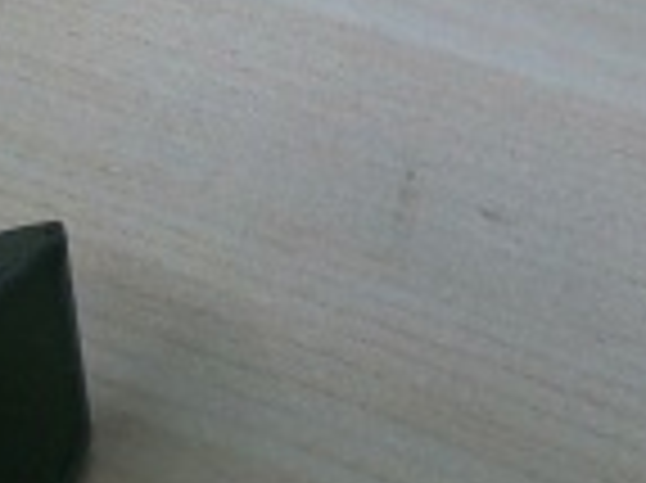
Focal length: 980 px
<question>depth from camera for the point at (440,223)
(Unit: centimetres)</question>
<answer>Depth: 10.9 centimetres.</answer>
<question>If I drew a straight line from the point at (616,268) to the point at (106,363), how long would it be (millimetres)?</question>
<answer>55 millimetres or so.</answer>
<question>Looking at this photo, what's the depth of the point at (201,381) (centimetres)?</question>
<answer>10.5 centimetres or so.</answer>
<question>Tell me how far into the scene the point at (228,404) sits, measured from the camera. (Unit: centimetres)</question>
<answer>Estimated at 10.3 centimetres.</answer>
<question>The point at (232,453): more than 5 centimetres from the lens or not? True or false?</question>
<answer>true</answer>
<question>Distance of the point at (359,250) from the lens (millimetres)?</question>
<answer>Roughly 109 millimetres.</answer>
